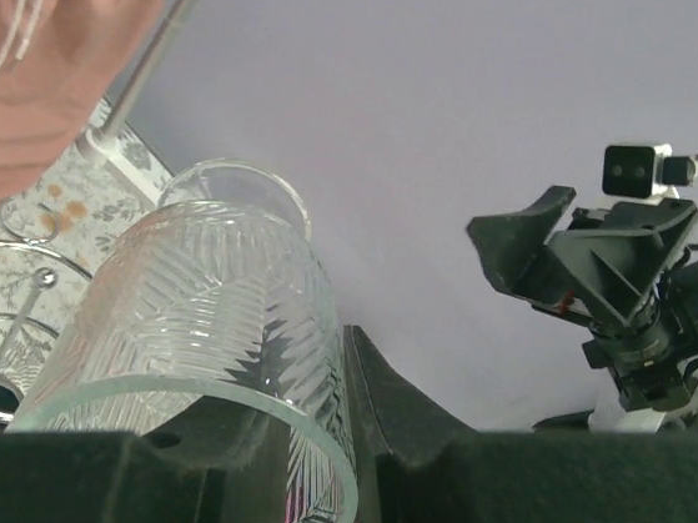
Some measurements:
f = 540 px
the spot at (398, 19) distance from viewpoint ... 30.1 inches
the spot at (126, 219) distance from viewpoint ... 31.1 inches
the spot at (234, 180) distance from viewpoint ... 6.9 inches
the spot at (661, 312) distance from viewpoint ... 16.7 inches
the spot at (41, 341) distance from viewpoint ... 23.6 inches
